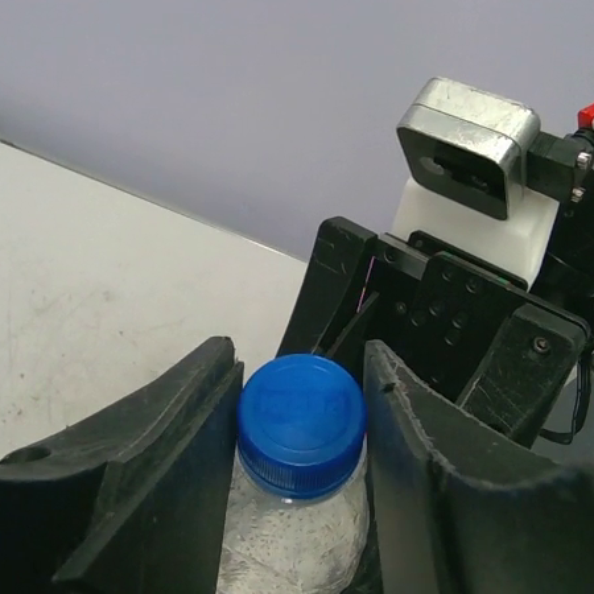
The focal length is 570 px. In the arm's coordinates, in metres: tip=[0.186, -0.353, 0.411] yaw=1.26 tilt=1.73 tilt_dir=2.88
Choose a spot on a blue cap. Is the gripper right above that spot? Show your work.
Blue cap: pixel (300, 409)
Going straight down, the gripper lands: below the picture
Error right in the picture ≈ -0.001 m
Error up in the picture ≈ -0.024 m (as if seen from straight overhead; perspective puts the point's pixel above the landing spot)
Picture right, in the arm's axes = (cos(yaw), sin(yaw)) = (cos(1.26), sin(1.26)) = (0.306, 0.952)
Picture up, in the arm's axes = (-sin(yaw), cos(yaw)) = (-0.952, 0.306)
Move = error right · picture right + error up · picture up = -0.001 · (0.306, 0.952) + (-0.024) · (-0.952, 0.306) = (0.023, -0.008) m
New position = tip + move = (0.186, -0.353) + (0.023, -0.008) = (0.209, -0.361) m
Distance to move = √(0.023² + (-0.008)²) = 0.024 m
Lined up (within 0.02 m)? 0.024 ≥ 0.02, so no
